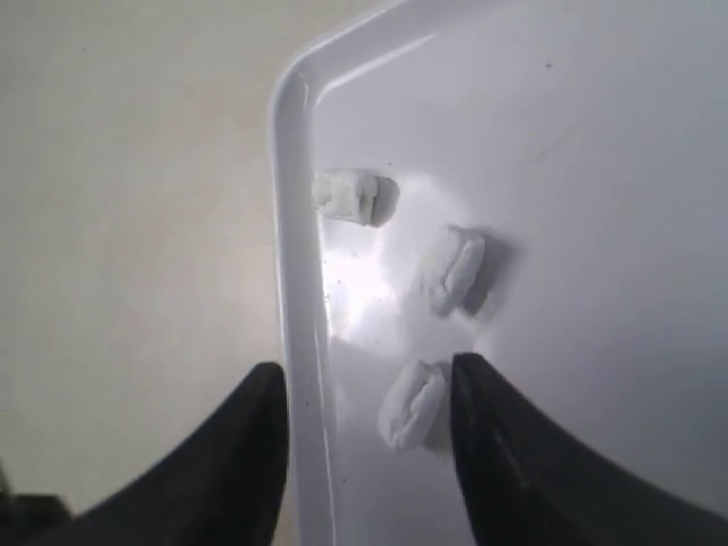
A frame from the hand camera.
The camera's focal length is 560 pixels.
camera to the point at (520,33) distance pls Estimated at 7 in.
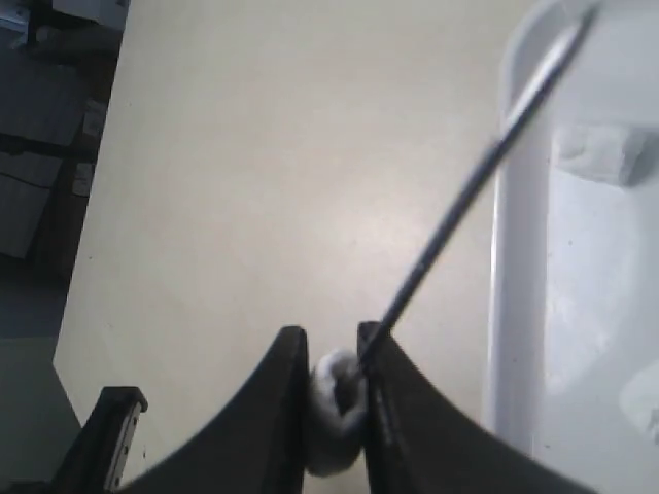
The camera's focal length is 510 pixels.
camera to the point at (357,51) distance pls Estimated at 12 in.
